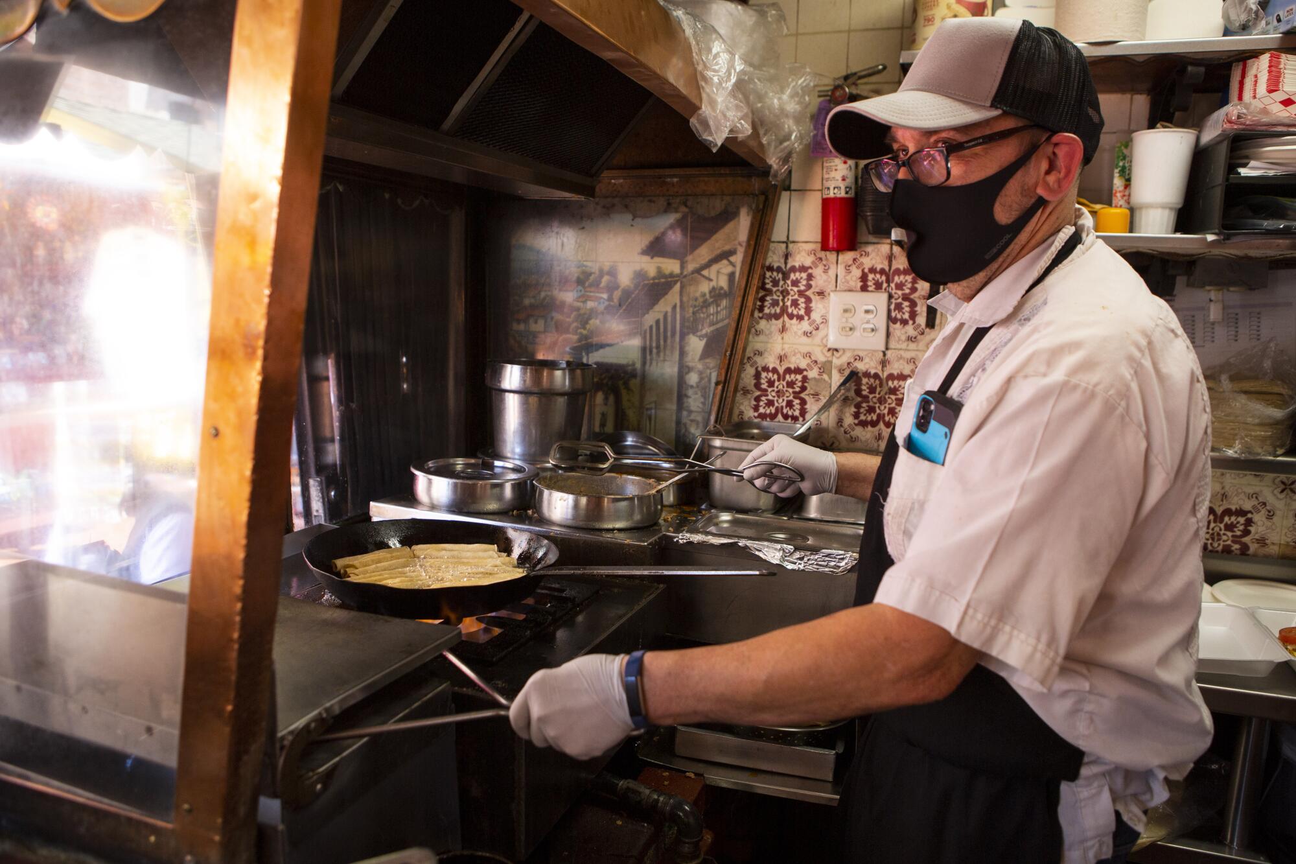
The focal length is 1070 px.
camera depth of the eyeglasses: 103.2 centimetres
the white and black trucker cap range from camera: 98.2 centimetres
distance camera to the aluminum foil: 160.1 centimetres
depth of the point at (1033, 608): 85.1 centimetres
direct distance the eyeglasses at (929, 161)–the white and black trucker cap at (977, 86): 8.1 centimetres
